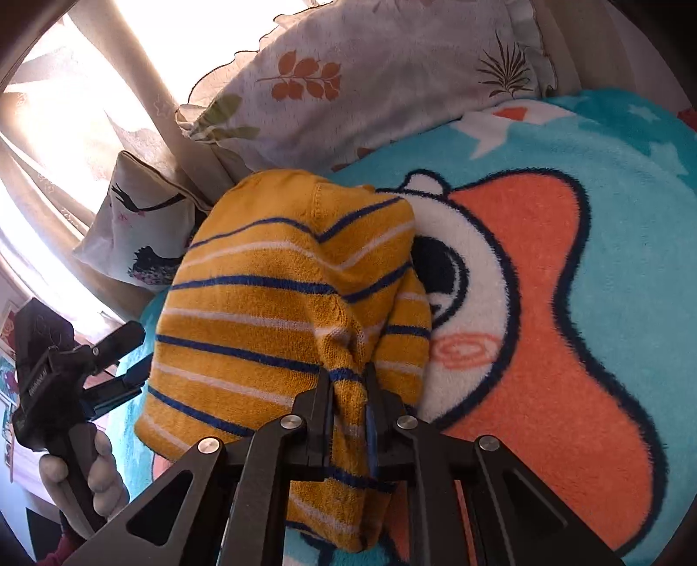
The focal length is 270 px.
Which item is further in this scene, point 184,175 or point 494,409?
point 184,175

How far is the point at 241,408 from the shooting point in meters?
0.113

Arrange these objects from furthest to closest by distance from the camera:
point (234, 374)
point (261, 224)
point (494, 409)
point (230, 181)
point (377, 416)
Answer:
1. point (230, 181)
2. point (261, 224)
3. point (234, 374)
4. point (494, 409)
5. point (377, 416)

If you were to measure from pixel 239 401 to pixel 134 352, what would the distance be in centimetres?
58.7

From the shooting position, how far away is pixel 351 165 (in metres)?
0.319

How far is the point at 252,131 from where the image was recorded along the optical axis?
0.277 meters

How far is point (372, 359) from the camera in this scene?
118 millimetres

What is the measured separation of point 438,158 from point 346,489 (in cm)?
27.0

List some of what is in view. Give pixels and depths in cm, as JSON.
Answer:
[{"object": "yellow striped sweater", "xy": [279, 304], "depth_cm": 12.4}]

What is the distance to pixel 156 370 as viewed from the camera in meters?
0.151

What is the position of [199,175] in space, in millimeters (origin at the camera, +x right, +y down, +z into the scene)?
(-252, -217, 382)

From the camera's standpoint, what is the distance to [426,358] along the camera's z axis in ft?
0.425

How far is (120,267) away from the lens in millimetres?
419

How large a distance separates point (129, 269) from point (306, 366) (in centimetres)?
54.7

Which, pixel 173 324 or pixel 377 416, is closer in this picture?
pixel 377 416

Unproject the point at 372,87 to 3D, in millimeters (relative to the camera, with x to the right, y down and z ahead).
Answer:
(31, -232, 223)

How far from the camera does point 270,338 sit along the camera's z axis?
0.401ft

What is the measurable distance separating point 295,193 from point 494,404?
0.169m
